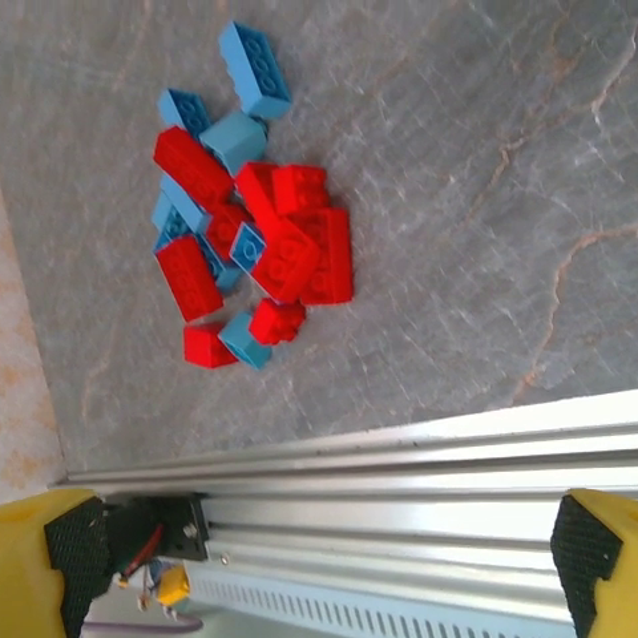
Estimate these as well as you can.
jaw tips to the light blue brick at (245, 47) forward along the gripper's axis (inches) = 13.7
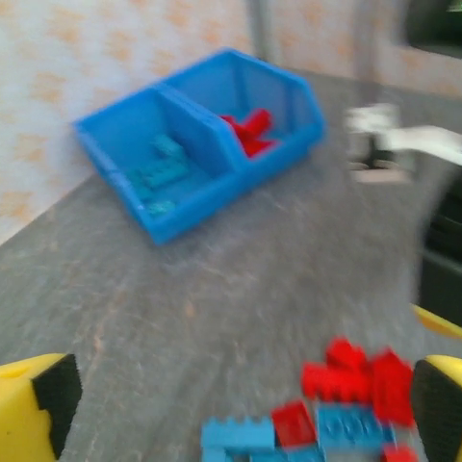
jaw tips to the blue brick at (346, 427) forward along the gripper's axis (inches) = 5.9
